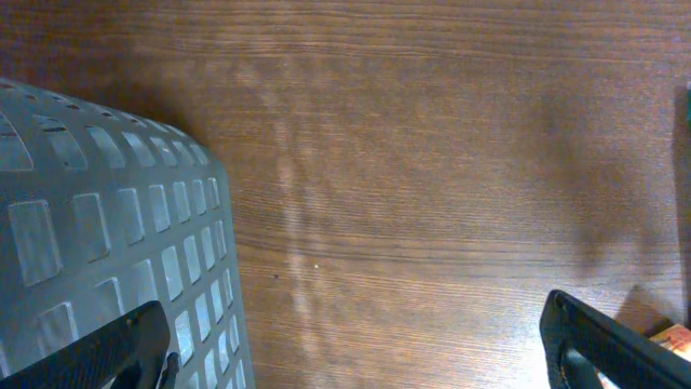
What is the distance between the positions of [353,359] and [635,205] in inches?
10.14

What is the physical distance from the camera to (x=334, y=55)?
279 mm

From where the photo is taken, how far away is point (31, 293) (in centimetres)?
10.7

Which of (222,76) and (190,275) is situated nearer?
(190,275)

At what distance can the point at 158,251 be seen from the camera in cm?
17.7

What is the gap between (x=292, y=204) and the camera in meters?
0.30

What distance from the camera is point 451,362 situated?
11.72 inches

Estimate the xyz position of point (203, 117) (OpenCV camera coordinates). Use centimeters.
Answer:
(-12.2, -6.7, 29.9)

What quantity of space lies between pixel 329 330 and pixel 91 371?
10.28 inches

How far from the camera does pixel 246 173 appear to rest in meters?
0.30

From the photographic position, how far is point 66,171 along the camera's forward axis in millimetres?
127

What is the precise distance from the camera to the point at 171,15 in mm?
292

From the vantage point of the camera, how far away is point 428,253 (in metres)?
0.29

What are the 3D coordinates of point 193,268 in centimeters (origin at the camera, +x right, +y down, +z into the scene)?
(-9.4, 4.5, 21.4)

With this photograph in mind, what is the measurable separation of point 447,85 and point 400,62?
4.1 cm

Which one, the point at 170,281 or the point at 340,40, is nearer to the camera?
the point at 170,281

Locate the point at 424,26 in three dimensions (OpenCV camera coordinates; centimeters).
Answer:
(6.0, -12.9, 26.7)

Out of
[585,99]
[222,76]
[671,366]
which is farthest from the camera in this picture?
[222,76]

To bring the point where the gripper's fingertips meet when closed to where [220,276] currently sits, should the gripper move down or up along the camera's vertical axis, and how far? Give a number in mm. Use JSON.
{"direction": "down", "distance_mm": 25}

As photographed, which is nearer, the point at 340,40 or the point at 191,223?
the point at 191,223

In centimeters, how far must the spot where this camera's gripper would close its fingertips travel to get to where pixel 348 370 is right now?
24.9

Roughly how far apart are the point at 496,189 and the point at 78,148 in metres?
0.26

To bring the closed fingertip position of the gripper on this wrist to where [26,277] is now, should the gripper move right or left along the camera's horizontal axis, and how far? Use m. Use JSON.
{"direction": "left", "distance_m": 0.097}

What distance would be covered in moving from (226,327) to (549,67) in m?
0.31

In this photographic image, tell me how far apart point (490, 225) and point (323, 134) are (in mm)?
153

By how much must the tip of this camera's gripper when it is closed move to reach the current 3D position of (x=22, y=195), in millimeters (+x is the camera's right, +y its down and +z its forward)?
(-101, -34, 14)

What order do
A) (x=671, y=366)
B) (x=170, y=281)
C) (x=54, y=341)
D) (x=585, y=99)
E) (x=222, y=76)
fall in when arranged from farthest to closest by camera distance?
1. (x=222, y=76)
2. (x=585, y=99)
3. (x=170, y=281)
4. (x=54, y=341)
5. (x=671, y=366)
